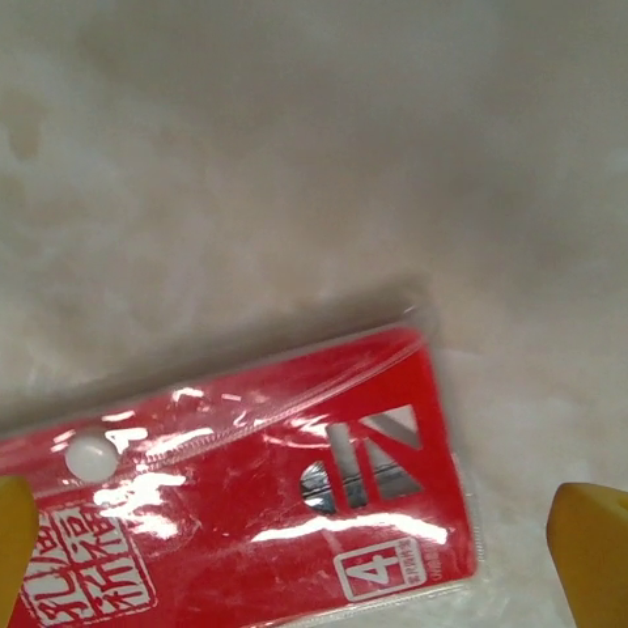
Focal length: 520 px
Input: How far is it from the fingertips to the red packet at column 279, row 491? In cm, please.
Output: 3.6 cm.
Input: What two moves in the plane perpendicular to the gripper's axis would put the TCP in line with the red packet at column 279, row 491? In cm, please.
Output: Left: 0.3 cm, then down: 2.3 cm.
